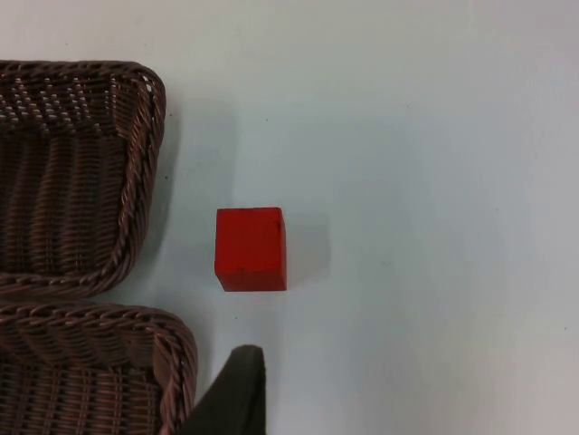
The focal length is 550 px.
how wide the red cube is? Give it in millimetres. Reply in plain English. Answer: Probably around 49 millimetres.
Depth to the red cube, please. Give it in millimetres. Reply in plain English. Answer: It's about 393 millimetres away.
